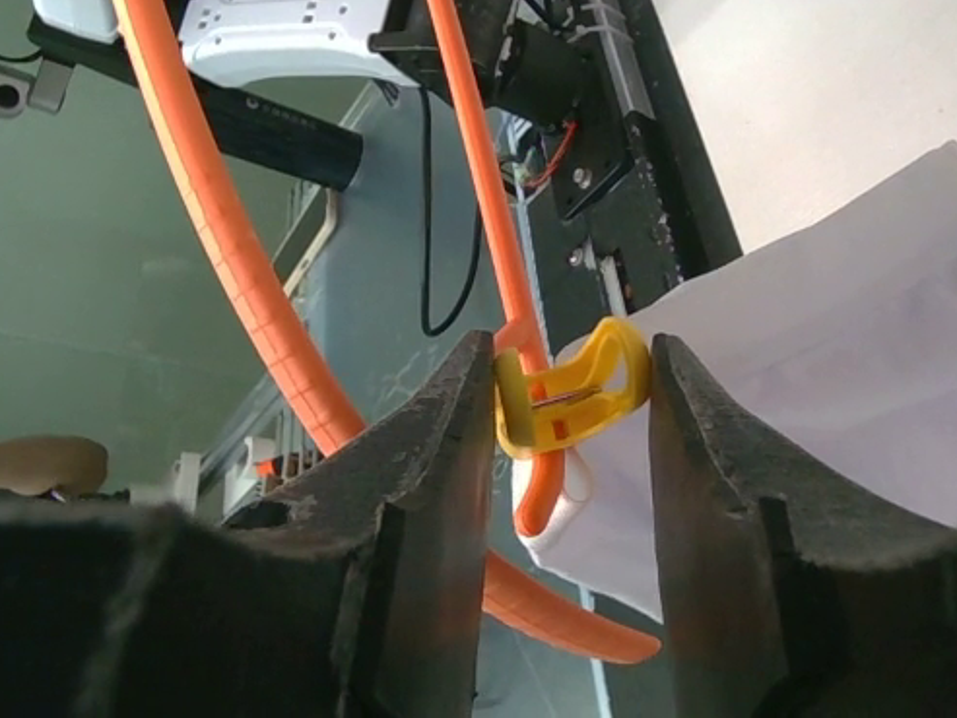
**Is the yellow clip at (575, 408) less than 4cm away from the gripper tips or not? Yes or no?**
yes

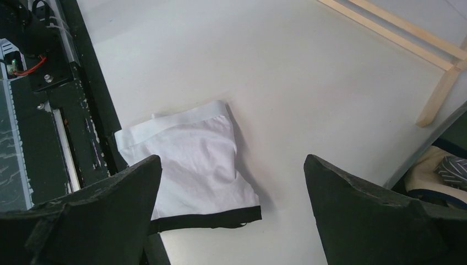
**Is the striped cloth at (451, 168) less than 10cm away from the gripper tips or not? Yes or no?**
no

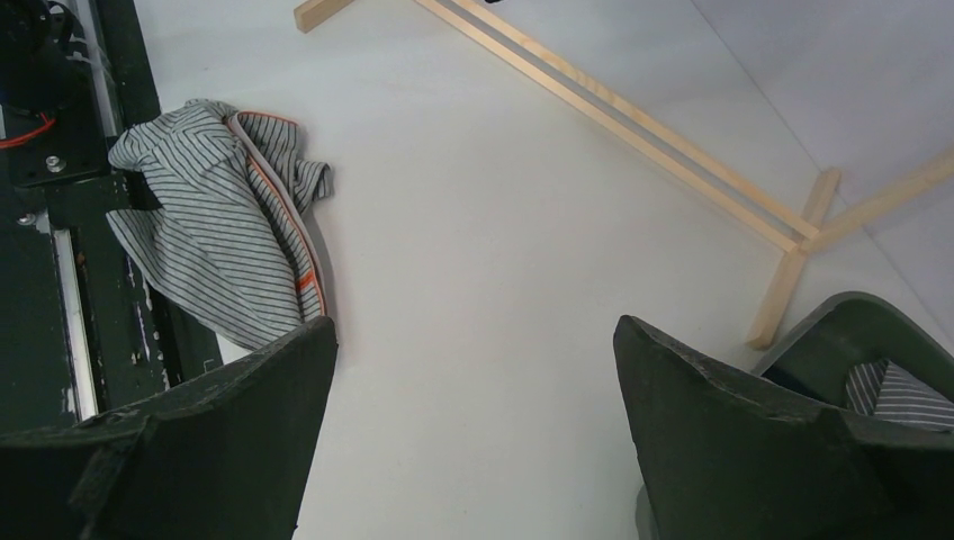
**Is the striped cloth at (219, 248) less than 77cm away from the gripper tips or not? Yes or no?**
yes

